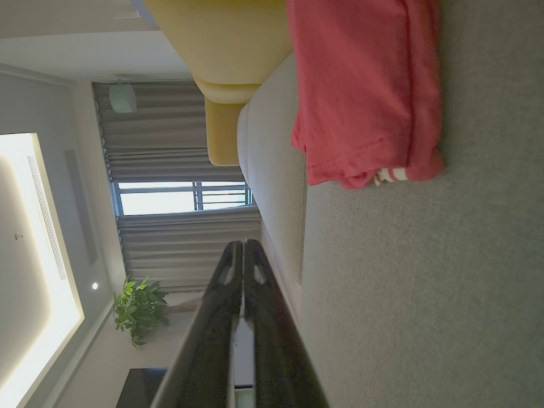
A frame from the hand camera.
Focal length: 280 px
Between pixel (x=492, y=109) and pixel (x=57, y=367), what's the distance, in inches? About 142.5 in.
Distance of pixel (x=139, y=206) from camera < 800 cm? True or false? true
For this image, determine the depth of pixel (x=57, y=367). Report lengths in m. Maybe 2.422 m.
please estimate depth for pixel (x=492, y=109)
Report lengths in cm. The camera is 13.1 cm from pixel (x=492, y=109).
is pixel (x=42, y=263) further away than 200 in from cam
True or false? false
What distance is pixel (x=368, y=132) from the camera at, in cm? Its depth is about 17.2 cm.
